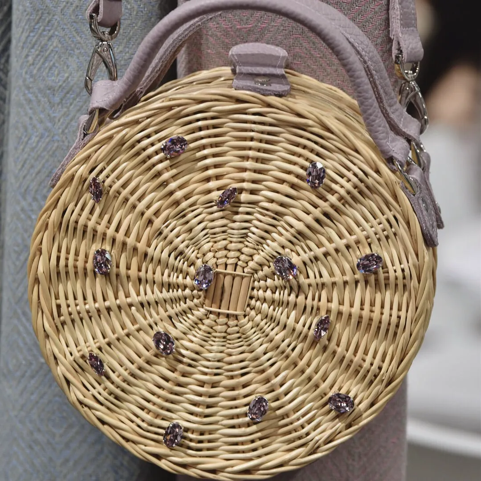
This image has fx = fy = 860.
object width the leather closure tab at [259, 68]: 1.0 in
the silver metal clasp at [101, 52] len: 1.6 in
